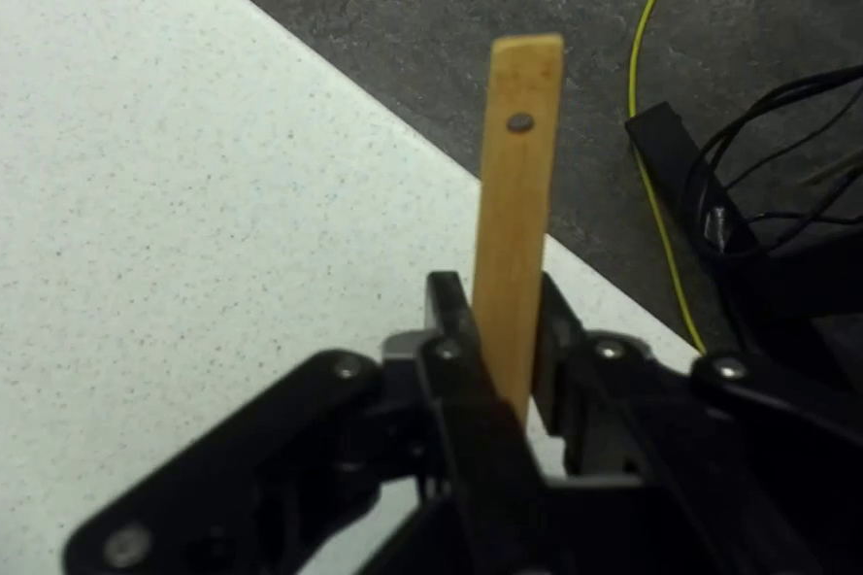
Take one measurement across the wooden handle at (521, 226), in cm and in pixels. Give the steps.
Real size ≈ 1.3 cm
Edges: (479, 222), (545, 229)
Size in pixels = √((545 − 479)² + (229 − 222)²) = 66 px
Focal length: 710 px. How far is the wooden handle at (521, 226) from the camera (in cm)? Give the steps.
Distance = focal length × real size ÷ size in pixels = 710 × 1.3 ÷ 66 = 14.0 cm
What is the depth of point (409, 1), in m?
1.17
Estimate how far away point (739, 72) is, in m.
1.04
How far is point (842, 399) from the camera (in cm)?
11.1
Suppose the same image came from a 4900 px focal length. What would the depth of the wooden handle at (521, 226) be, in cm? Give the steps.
Distance = focal length × real size ÷ size in pixels = 4900 × 1.3 ÷ 66 = 96.5 cm
